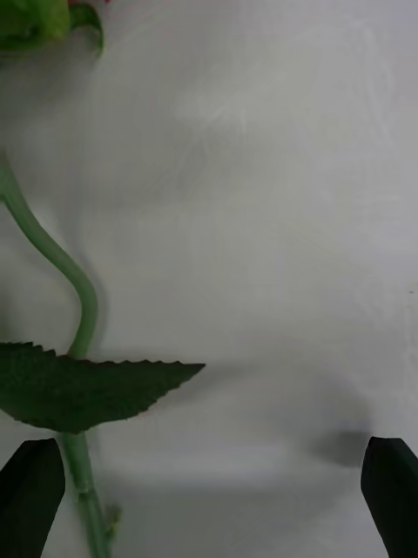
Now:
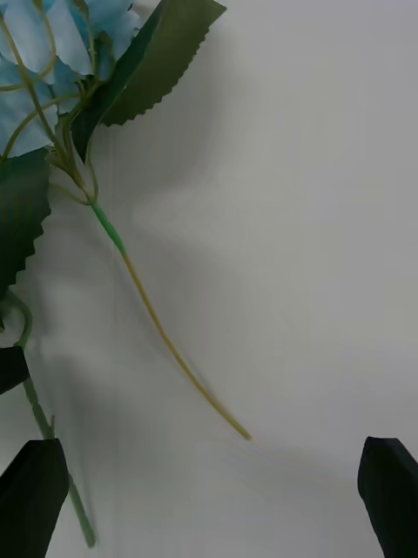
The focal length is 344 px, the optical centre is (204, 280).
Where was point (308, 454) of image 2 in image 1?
out of view
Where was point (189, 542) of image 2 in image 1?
out of view
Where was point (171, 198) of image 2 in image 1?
out of view
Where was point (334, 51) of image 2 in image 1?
out of view
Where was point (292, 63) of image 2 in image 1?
out of view
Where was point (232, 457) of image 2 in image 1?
out of view
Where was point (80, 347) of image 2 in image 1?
out of view
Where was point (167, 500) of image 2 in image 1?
out of view
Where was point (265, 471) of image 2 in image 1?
out of view
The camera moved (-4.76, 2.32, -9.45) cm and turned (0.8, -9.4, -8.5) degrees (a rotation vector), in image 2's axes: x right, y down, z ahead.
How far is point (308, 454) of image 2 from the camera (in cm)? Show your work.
Same point in image 1: out of view, so can't triangulate
Depth ≈ 21.2 cm
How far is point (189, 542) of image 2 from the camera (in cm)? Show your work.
Same point in image 1: out of view, so can't triangulate
Depth ≈ 24.5 cm
